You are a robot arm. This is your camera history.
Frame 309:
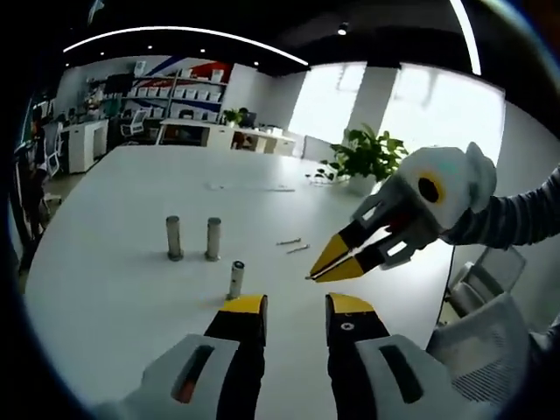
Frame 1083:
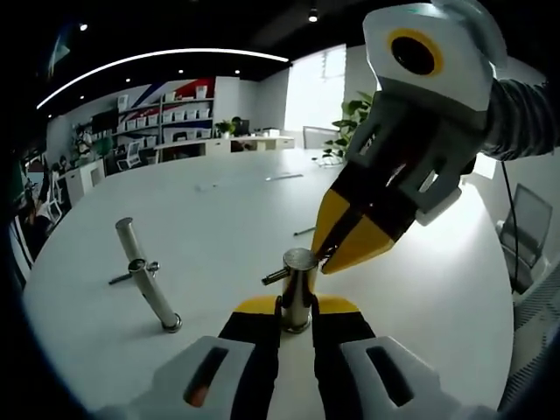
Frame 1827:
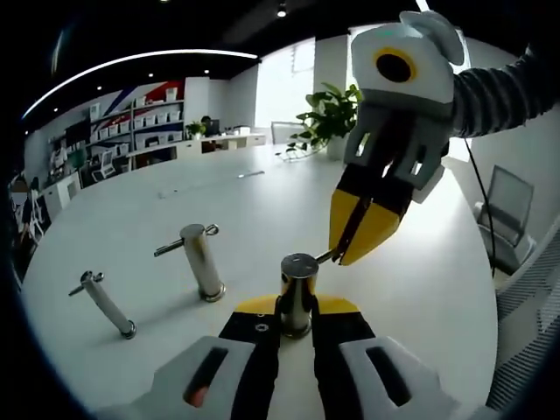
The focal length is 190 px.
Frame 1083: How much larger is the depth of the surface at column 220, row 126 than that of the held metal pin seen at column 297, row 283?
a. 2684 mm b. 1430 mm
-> a
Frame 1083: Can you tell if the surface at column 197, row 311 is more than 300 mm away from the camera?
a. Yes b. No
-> b
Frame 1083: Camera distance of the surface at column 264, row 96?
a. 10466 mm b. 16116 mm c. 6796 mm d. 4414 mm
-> d
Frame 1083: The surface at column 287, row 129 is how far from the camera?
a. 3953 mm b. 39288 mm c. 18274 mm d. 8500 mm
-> a
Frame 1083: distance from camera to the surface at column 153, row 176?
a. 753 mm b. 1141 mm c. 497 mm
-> c
